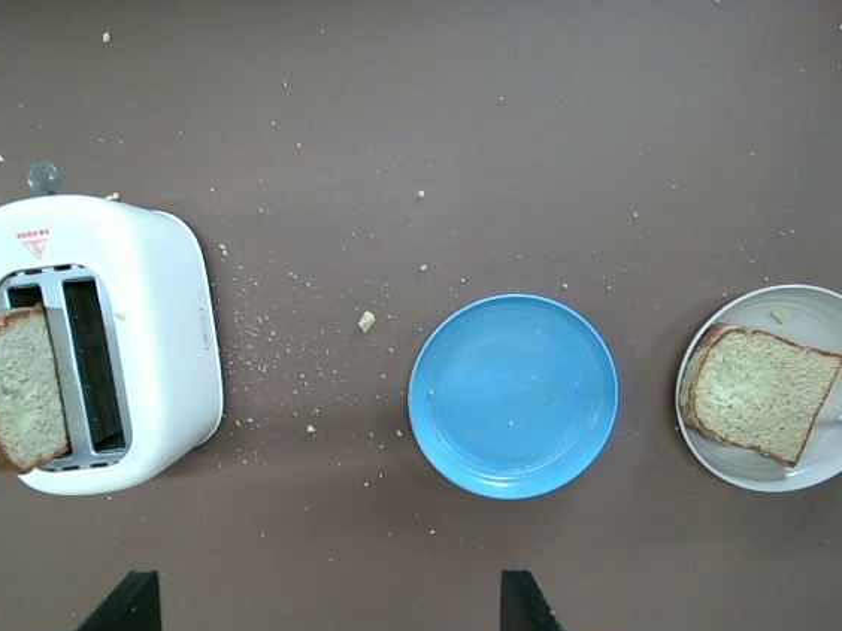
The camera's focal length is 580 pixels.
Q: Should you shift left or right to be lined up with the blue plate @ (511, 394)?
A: The blue plate @ (511, 394) lies to the gripper's right.
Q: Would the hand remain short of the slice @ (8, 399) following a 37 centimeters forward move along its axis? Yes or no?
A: no
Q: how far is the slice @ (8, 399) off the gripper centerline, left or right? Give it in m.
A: Relative to the jaws, the side-to-side position of the slice @ (8, 399) is 0.223 meters left.
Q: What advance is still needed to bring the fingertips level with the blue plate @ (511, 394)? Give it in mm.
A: To be level with the blue plate @ (511, 394), the gripper must still advance 400 millimeters.
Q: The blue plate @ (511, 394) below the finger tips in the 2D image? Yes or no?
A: No.
